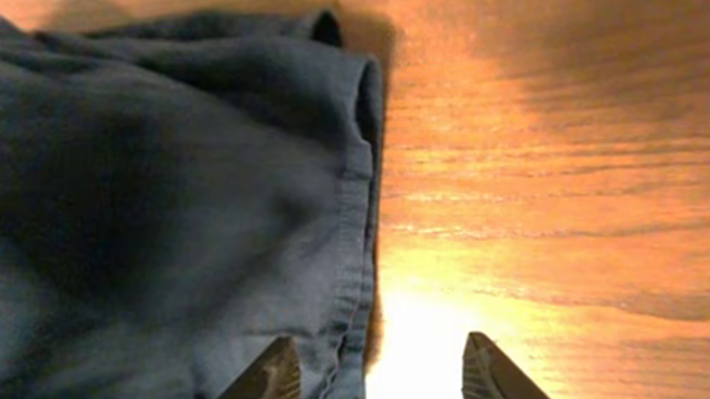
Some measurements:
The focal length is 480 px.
1. Which is further off, point (448, 101) or point (127, 80)?
(A) point (127, 80)
(B) point (448, 101)
(A) point (127, 80)
2. Which is further off, point (595, 126) or point (179, 365)?
(A) point (179, 365)
(B) point (595, 126)
(A) point (179, 365)
3. Which is further off, point (201, 350) or point (414, 8)?
(A) point (201, 350)
(B) point (414, 8)
(A) point (201, 350)
4. How far does point (179, 365) sit from point (127, 80)?
(A) 0.085 m
(B) 0.162 m
(B) 0.162 m
5. Along the viewing direction, how far away is point (18, 246)?
(A) 0.293 m
(B) 0.160 m
(A) 0.293 m
